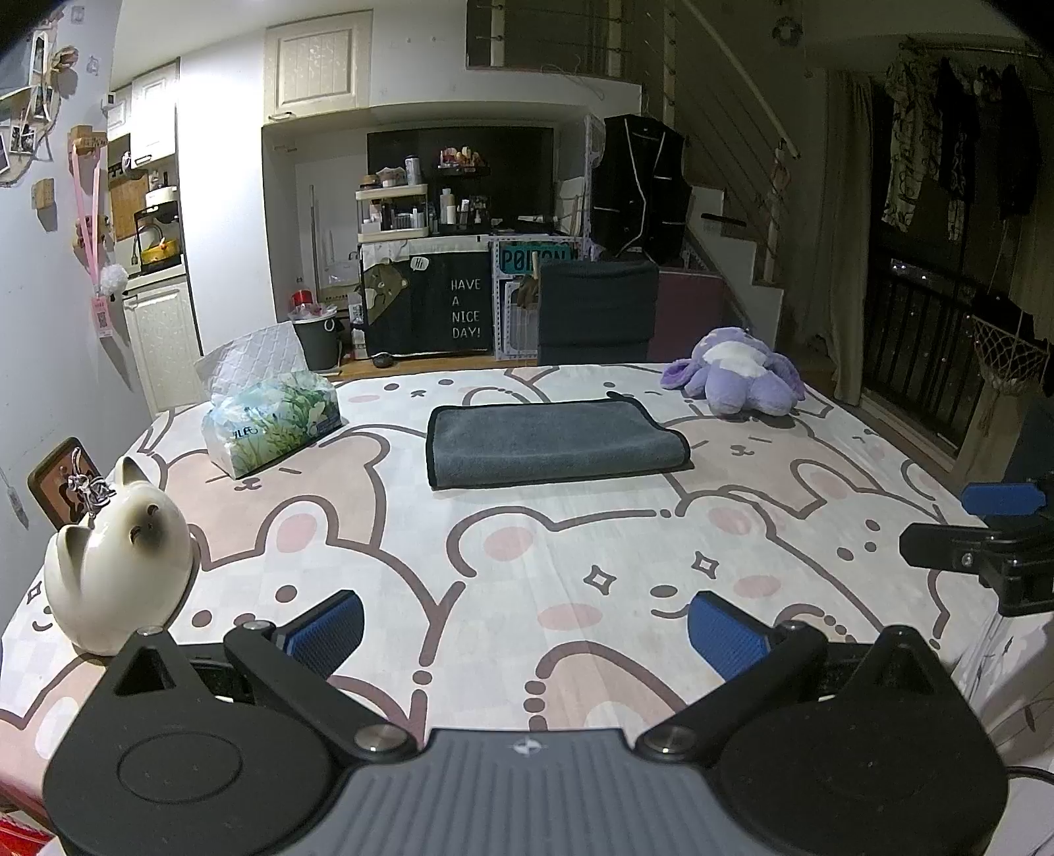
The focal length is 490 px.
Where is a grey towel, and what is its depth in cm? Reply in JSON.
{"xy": [554, 443], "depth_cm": 58.3}
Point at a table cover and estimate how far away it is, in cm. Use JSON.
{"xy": [527, 547], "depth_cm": 44.6}
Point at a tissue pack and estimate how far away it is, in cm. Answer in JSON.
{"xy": [274, 422], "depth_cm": 53.9}
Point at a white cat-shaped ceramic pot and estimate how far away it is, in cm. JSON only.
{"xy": [116, 567], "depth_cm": 28.7}
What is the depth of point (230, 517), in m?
0.466
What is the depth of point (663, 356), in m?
2.141
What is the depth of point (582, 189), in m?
1.980
